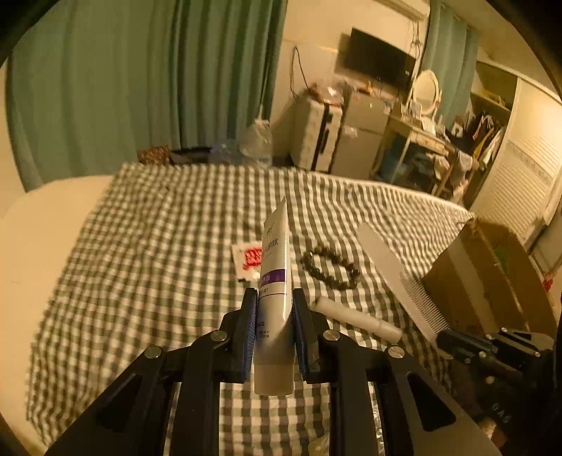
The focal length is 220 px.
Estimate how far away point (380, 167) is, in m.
1.986
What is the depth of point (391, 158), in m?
1.760
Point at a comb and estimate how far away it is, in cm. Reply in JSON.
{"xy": [424, 307], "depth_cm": 13.4}
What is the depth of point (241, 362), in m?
0.068
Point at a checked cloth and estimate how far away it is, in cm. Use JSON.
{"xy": [149, 274], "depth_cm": 25.2}
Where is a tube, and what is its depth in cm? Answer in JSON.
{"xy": [274, 349], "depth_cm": 9.3}
